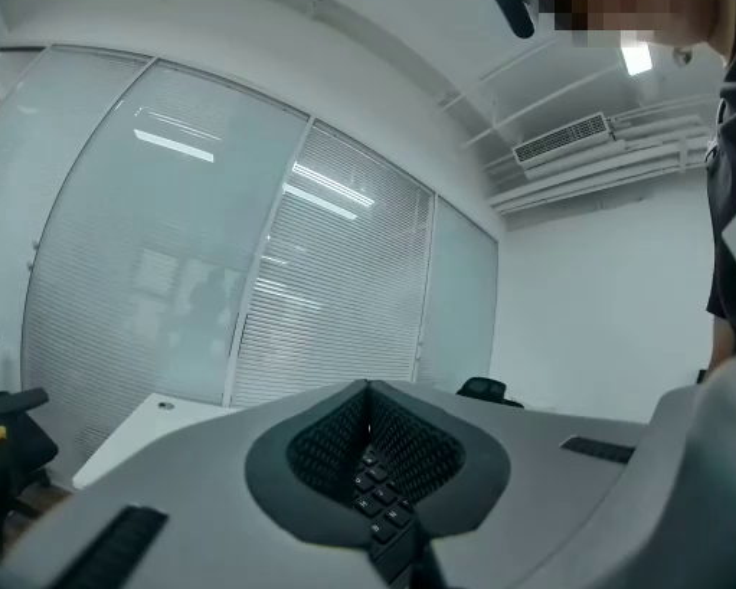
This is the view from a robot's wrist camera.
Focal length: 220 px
Prompt: Which sits closer to the camera, the spot at pixel (467, 121) or the spot at pixel (241, 367), in this frame? Tell me briefly.
Response: Pretty sure it's the spot at pixel (241, 367).

Prompt: Estimate, in the real 3D scene, the distance from the spot at pixel (359, 254) to the spot at pixel (241, 367). Tell me briefly.
Response: 0.801 m or so.

Prompt: The spot at pixel (340, 97) is how far from the camera? Tell me briefly.
Response: Around 1.077 m.

Prompt: What's the range from the camera to the spot at pixel (393, 170)? Tell me briefly.
Response: The camera is 1.310 m from the spot at pixel (393, 170).

Prompt: What's the depth of the spot at pixel (350, 264) in this frame? Tell me briefly.
Response: 1.129 m or so.

Prompt: I want to know how far the spot at pixel (359, 254) is from the camera. Tell me briefly.
Response: Looks like 1.157 m.

Prompt: Say the depth of the spot at pixel (504, 113). Tell me briefly.
Response: Around 1.370 m.

